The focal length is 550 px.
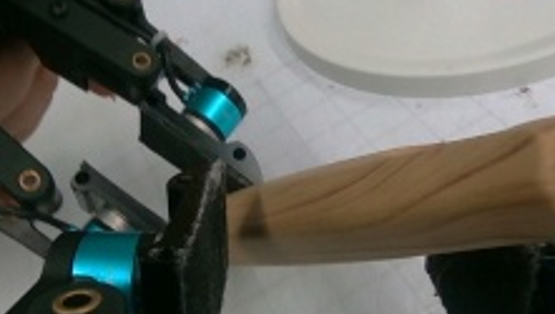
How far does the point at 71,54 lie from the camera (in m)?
0.158

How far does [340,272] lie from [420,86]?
0.095 metres

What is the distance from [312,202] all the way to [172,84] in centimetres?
8.4

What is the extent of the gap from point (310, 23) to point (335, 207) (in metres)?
0.226

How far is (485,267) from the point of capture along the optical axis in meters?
0.083

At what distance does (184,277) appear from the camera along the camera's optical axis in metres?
0.072

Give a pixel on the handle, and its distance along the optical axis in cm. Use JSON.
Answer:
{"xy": [420, 197], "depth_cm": 7.6}

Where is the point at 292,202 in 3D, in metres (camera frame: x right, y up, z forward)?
(0.003, -0.008, 0.101)

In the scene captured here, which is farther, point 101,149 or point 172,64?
point 101,149

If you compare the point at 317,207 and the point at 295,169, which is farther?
the point at 295,169

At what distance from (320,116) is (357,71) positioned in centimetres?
2.8

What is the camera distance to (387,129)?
243mm

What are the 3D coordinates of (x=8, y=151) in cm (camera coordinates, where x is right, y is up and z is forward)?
(-6.6, 0.1, 13.3)

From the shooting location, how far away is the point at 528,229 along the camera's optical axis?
0.068 m

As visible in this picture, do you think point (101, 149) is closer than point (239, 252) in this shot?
No

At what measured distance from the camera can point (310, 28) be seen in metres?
0.296

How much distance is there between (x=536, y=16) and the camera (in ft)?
0.801

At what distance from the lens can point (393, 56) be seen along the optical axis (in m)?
0.258
